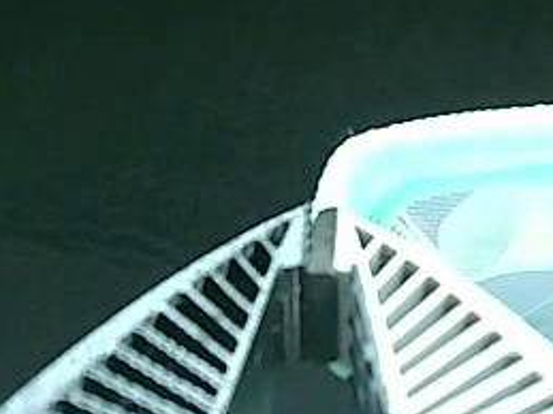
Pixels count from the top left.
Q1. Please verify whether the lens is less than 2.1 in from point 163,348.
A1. no

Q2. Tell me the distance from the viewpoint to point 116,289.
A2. 407 mm

